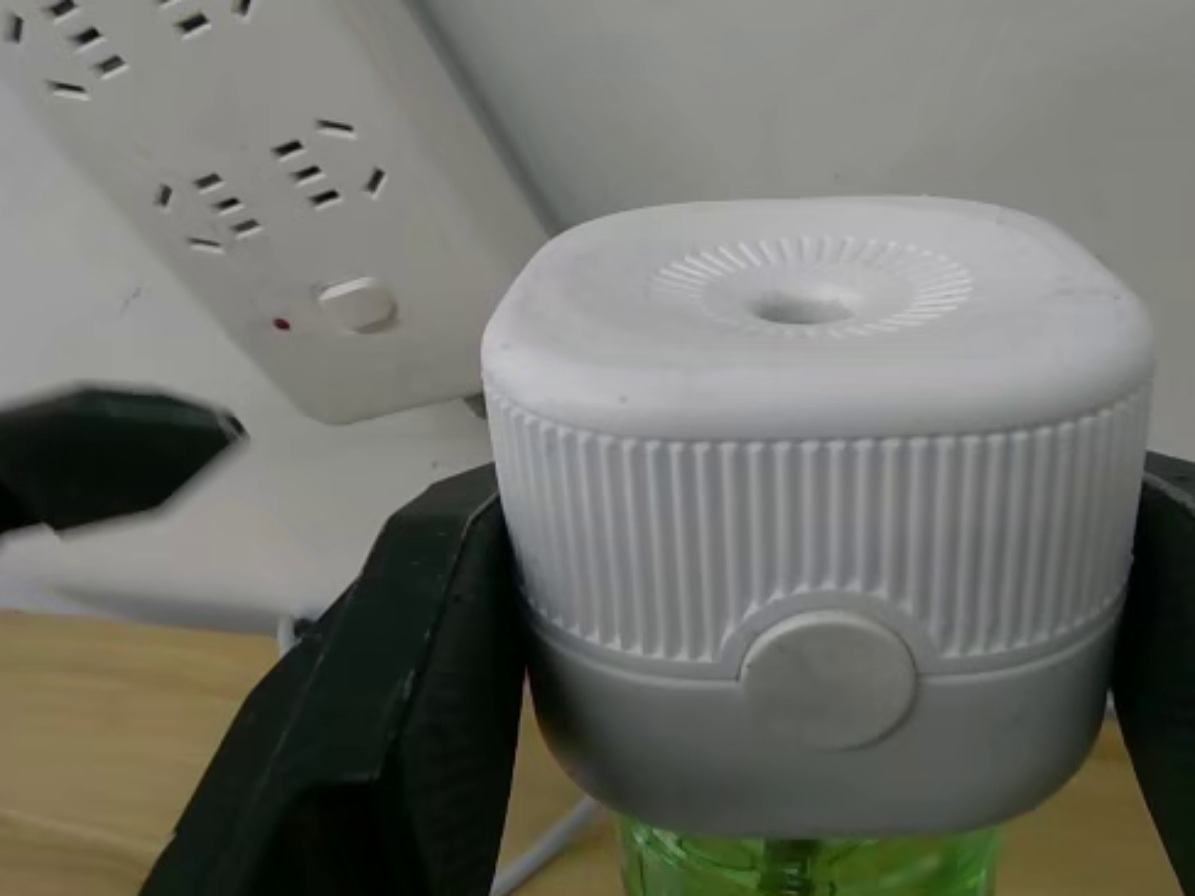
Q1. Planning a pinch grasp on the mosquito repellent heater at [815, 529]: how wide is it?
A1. Somewhere near 0.050 m.

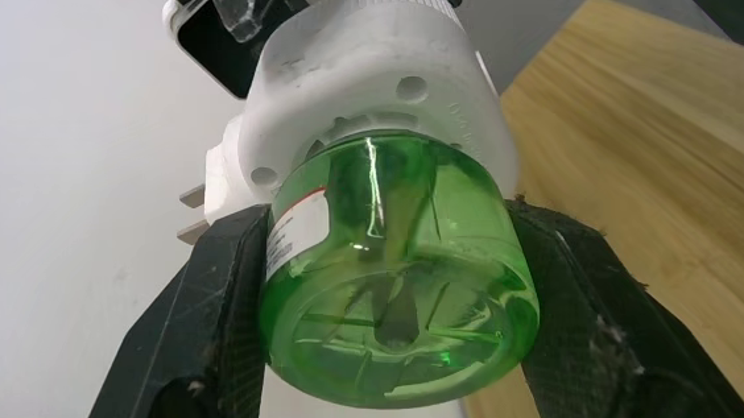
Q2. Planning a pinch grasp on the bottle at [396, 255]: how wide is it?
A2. Somewhere near 0.037 m.

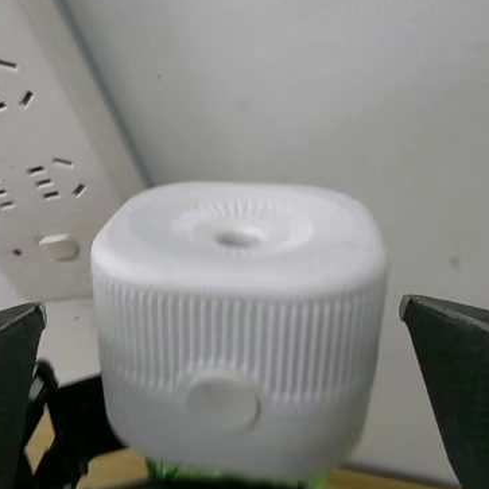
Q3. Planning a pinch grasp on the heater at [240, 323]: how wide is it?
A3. Somewhere near 0.053 m.

